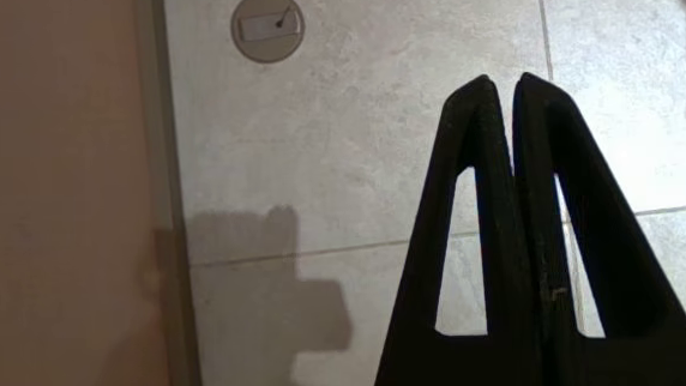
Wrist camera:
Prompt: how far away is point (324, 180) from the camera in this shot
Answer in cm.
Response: 62 centimeters.

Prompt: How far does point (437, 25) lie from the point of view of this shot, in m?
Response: 0.61 meters.

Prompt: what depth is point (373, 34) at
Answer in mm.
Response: 619 millimeters.

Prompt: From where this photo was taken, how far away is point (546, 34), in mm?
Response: 606 millimeters.

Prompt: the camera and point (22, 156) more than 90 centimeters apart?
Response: Nope.

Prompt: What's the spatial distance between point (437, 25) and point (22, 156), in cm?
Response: 33 centimeters.

